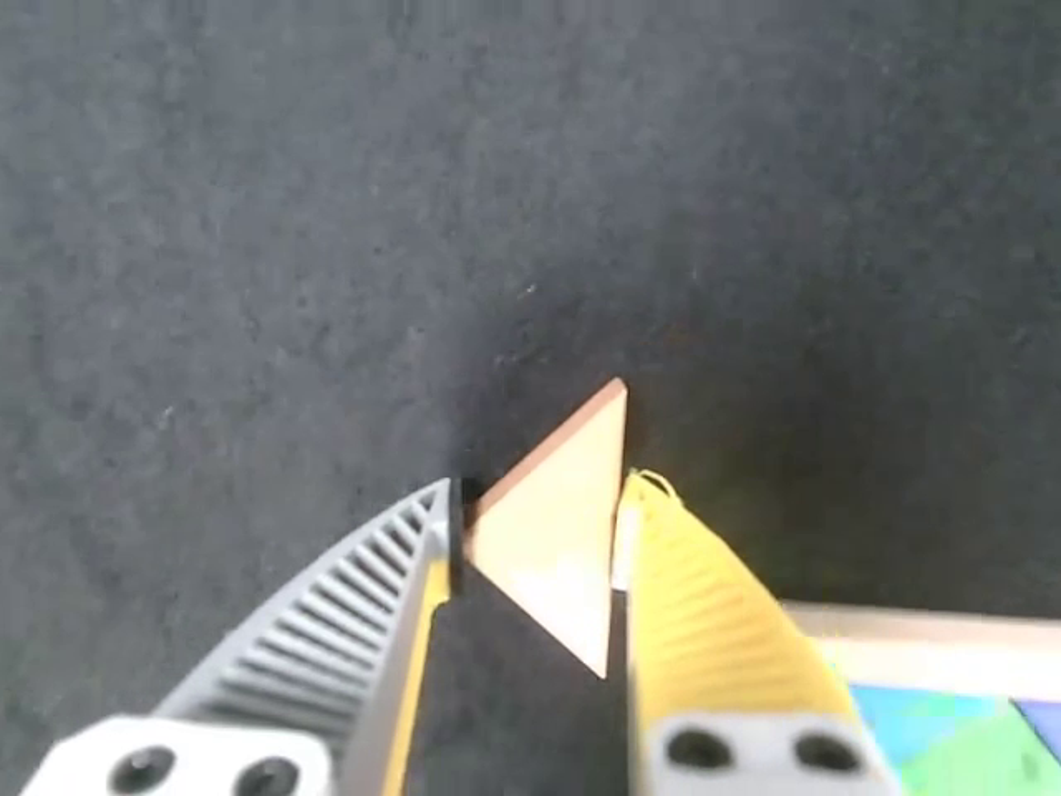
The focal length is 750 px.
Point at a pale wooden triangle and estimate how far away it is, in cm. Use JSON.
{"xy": [554, 529], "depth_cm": 11.7}
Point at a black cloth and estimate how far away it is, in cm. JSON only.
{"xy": [249, 199], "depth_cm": 10.0}
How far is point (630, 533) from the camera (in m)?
0.12
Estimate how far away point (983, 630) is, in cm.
12.6
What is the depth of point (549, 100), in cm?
9.4
